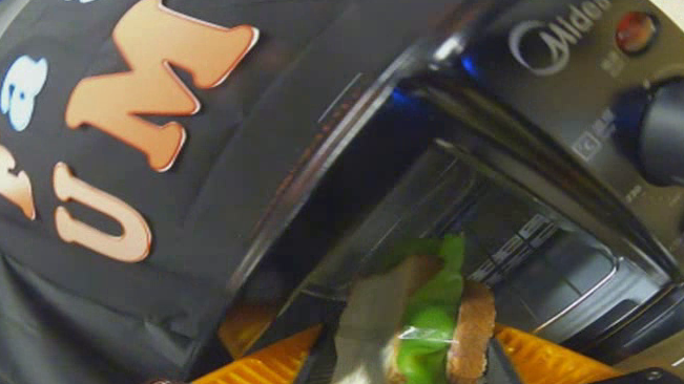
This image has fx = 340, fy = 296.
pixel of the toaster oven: (562, 134)
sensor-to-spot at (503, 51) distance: 64 mm
